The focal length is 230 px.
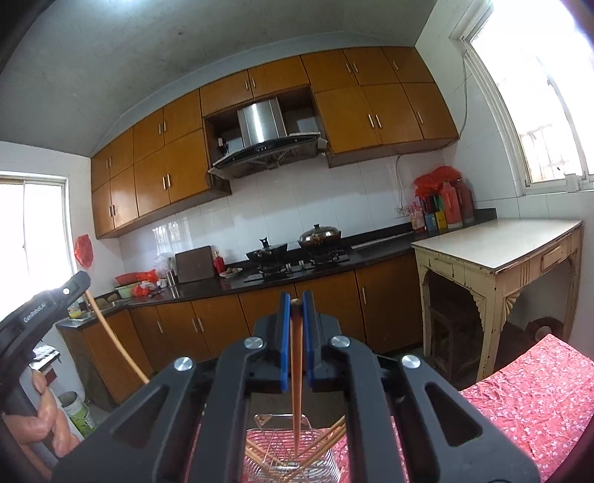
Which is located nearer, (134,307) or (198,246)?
(134,307)

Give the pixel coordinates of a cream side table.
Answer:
[498,240]

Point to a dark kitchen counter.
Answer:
(372, 253)

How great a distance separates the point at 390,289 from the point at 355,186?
0.921 metres

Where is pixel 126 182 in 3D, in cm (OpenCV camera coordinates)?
(-159.8, -55.9, 165.0)

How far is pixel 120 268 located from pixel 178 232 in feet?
3.257

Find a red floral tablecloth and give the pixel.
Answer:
[531, 405]

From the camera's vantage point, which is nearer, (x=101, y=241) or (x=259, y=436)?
(x=259, y=436)

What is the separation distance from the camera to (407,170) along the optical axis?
1767mm

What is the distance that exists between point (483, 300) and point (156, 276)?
2.495m

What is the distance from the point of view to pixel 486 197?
4.094ft

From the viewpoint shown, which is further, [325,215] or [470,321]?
[325,215]

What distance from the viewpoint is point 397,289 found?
1.305 metres

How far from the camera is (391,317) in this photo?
1.326 m

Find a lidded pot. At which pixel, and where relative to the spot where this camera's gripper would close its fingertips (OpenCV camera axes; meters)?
(319, 235), offset (0.155, -0.080, 1.394)

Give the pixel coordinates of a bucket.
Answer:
(77,408)

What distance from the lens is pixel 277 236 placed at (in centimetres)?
191.7

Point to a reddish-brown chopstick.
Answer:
[297, 372]

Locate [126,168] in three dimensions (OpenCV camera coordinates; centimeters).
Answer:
(-161.3, -70.3, 163.9)

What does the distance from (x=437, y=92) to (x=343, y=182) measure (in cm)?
119.4

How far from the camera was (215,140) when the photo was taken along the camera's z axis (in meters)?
1.715

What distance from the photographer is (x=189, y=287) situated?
1.759 m

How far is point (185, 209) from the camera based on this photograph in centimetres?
193.7
